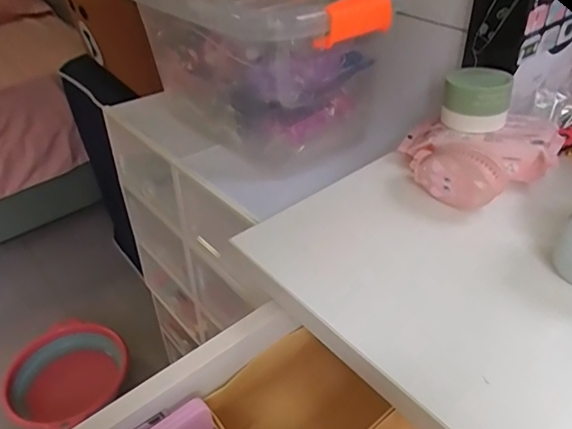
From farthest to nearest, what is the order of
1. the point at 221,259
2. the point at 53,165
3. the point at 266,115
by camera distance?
the point at 53,165 > the point at 221,259 > the point at 266,115

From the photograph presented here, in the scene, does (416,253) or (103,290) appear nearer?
(416,253)

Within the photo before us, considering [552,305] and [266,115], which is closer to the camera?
[552,305]

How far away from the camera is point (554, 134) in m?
0.51

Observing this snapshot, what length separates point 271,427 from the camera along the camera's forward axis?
0.49m

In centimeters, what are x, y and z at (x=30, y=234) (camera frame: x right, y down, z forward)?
(-85.5, 6.8, 166.6)

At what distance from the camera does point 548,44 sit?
1.798ft

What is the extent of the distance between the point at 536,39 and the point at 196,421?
1.638 ft

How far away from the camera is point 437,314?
1.398ft

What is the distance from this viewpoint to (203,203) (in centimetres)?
62.8

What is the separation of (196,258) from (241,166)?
0.517 feet

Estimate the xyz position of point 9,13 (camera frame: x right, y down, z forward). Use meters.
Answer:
(-0.985, -0.715, 1.774)

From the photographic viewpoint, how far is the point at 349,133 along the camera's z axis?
642 mm

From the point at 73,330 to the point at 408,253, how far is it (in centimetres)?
107.9

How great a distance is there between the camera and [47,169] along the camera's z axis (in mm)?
1542

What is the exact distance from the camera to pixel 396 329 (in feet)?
1.38

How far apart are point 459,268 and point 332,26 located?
0.26m

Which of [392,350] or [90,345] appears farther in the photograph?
[90,345]

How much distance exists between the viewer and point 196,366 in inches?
15.96

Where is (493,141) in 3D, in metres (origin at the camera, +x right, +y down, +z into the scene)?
(0.208, -0.073, 0.500)

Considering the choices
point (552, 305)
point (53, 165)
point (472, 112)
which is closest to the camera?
point (552, 305)

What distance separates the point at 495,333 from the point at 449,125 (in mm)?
221

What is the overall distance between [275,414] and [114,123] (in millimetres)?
474
